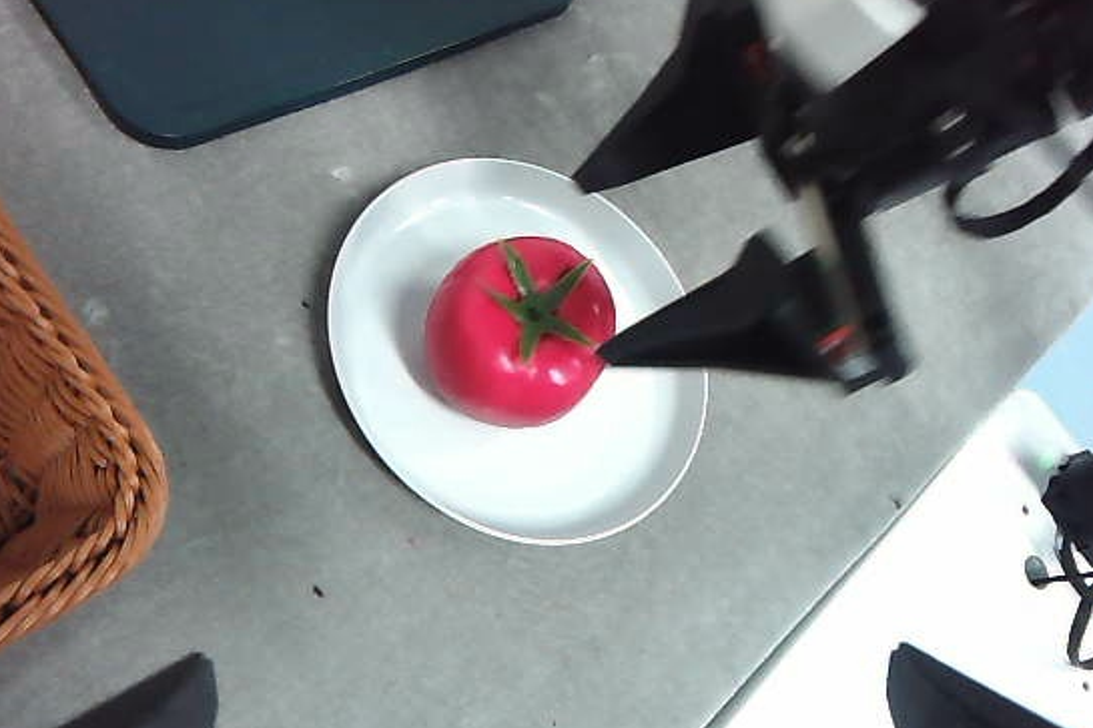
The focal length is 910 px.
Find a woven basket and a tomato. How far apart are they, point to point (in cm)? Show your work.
Woven basket: pixel (29, 458), depth ≈ 30.7 cm
Tomato: pixel (520, 323), depth ≈ 35.9 cm
Offset across the image ≈ 17.1 cm
Depth offset = 35.9 − 30.7 = 5.2 cm
Straight-line distance = √(offset across the image² + depth offset²) = √(17.1² + 5.2²) = 17.9 cm
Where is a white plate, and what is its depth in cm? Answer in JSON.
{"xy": [576, 478], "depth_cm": 41.9}
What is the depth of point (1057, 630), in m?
0.530
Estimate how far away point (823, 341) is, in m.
0.261
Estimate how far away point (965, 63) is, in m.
0.234
